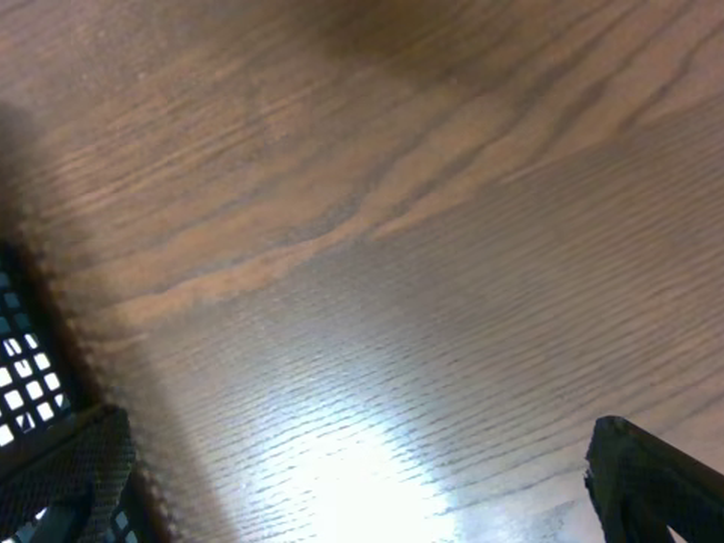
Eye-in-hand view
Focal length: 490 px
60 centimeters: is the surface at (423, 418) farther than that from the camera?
No.
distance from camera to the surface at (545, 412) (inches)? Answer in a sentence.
From the viewpoint of this photo, the surface at (545, 412) is 10.8 inches away.
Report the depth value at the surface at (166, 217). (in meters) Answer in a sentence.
The surface at (166, 217) has a depth from the camera of 0.273 meters.
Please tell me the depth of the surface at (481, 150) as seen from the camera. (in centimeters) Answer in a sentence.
The surface at (481, 150) sits 26.2 centimeters from the camera.
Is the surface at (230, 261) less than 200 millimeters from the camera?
No.
